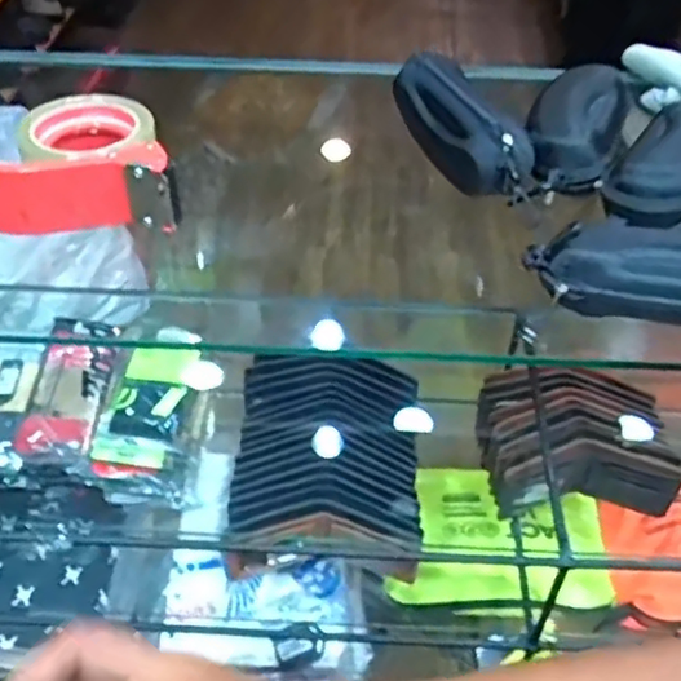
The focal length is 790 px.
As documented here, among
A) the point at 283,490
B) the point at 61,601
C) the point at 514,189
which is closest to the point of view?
the point at 514,189

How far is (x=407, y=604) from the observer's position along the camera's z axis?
101.3 centimetres

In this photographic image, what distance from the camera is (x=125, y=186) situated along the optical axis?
572 millimetres

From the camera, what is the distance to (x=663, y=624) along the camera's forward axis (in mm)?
1017

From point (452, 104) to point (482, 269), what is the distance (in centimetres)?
205.9

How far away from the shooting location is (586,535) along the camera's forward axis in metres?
1.08

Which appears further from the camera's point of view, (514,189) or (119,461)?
(119,461)

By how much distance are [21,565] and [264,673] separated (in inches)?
13.60

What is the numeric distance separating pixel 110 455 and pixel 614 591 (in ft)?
2.12

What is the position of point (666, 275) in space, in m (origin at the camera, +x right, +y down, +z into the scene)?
(0.208, -0.041, 0.510)

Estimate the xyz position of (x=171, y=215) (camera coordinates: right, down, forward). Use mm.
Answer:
(-125, -93, 584)

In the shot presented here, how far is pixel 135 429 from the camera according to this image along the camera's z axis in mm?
924

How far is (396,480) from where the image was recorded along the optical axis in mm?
880

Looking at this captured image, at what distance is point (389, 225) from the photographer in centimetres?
235.2

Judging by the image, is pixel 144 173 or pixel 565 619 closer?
pixel 144 173

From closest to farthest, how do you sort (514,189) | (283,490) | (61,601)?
(514,189), (283,490), (61,601)

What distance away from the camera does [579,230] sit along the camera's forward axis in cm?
52.4

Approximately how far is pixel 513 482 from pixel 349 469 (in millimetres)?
196

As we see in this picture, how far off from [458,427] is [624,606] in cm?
32.4

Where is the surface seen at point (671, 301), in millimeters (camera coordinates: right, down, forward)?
(209, -25, 504)

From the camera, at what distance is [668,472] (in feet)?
3.01

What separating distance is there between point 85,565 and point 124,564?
51mm

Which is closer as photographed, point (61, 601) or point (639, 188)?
point (639, 188)
